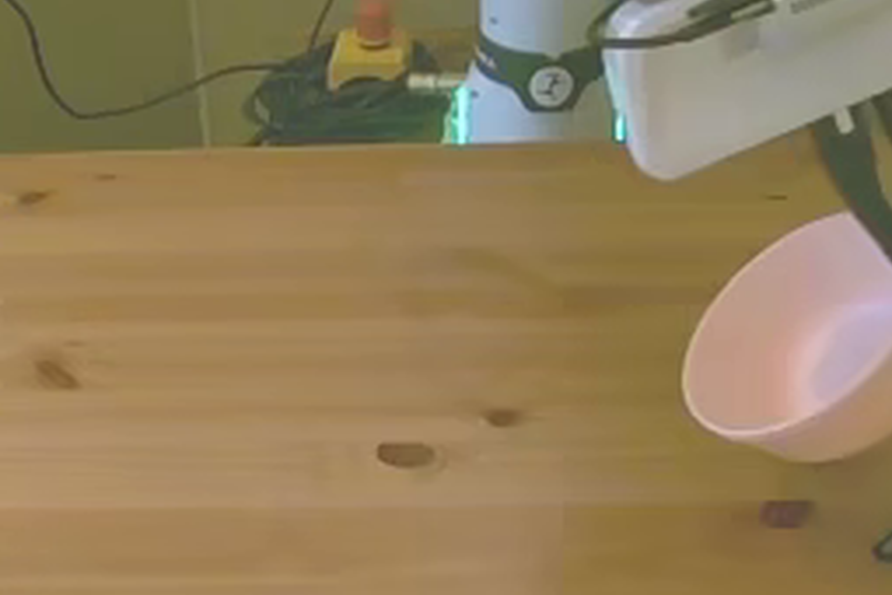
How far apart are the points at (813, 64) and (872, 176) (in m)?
0.06
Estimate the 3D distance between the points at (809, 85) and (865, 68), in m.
0.02
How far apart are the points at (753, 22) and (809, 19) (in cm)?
2.2
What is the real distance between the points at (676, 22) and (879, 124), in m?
0.10
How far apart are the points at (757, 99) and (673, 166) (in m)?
0.04
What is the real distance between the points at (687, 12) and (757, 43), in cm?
3.4
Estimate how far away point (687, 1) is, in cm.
55.9
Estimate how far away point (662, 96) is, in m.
0.58
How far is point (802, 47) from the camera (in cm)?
57.0
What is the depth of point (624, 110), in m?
0.58
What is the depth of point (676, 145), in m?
0.58
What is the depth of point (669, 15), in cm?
56.1
